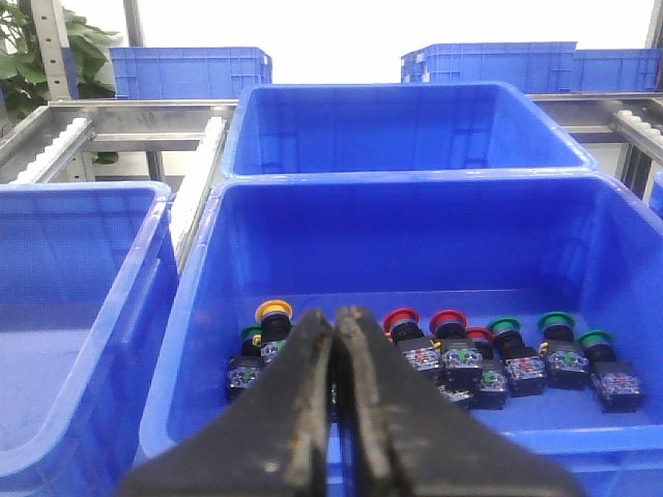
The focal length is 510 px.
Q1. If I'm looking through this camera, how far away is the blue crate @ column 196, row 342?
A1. 38.0 centimetres

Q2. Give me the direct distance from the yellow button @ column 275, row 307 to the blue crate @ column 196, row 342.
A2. 14.7 centimetres

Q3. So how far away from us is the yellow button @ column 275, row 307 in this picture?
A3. 52.1 centimetres

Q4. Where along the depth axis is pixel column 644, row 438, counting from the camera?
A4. 29.2 centimetres

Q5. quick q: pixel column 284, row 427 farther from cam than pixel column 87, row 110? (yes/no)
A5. no

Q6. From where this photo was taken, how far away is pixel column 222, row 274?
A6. 49.5 centimetres

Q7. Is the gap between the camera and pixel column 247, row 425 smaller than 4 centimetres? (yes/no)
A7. no

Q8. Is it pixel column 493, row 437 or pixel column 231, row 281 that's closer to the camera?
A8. pixel column 493, row 437

